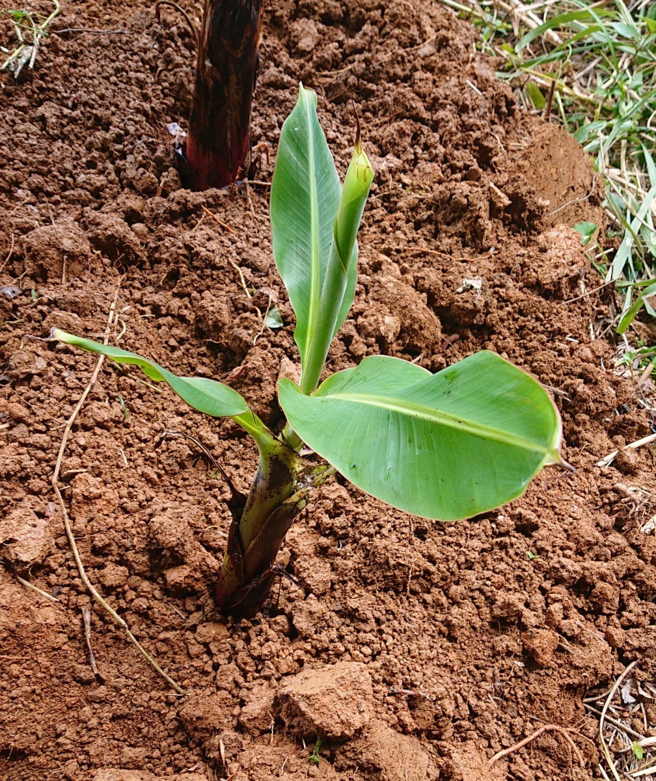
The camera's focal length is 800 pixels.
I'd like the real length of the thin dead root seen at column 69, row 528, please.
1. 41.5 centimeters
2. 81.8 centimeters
1.
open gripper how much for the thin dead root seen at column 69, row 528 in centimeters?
0.7 centimeters.
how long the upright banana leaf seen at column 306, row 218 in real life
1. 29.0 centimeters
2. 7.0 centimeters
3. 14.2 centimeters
1.
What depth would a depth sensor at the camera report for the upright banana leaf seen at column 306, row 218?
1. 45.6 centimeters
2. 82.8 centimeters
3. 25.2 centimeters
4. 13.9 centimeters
2.
